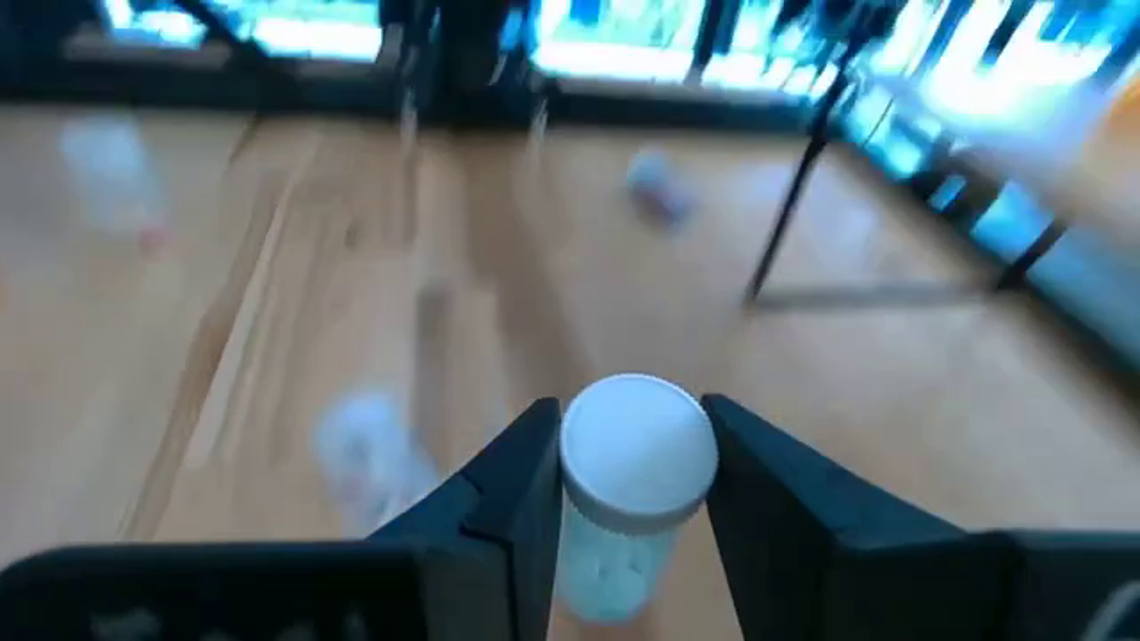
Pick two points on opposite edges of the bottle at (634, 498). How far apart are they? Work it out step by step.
True size ≈ 2.1 cm
Edges: (565, 497), (702, 500)
Size in pixels = sqrt((702 - 565)^2 + (500 - 497)^2) = 137 px
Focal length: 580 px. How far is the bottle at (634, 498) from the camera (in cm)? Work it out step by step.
Distance = focal length * true size / size in pixels = 580 * 2.1 / 137 = 8.9 cm
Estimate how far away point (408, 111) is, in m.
0.471
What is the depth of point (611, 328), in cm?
32.2
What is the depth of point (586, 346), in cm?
31.0
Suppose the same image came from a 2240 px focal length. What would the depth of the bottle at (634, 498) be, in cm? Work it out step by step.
Distance = focal length * true size / size in pixels = 2240 * 2.1 / 137 = 34.3 cm
